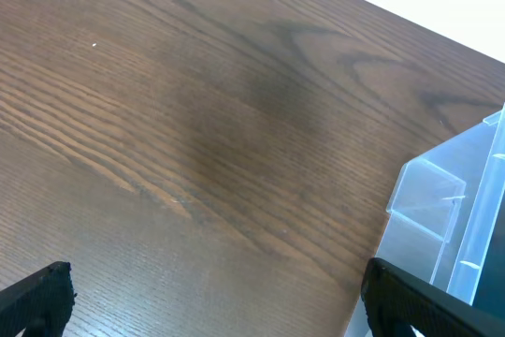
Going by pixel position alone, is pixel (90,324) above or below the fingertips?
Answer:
below
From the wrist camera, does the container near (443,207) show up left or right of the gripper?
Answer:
right
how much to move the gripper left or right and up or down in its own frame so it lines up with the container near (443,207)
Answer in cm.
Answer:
25.6 cm to the right, then 11.2 cm down
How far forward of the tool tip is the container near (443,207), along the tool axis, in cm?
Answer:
about 21.0 cm
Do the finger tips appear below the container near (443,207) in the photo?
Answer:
yes
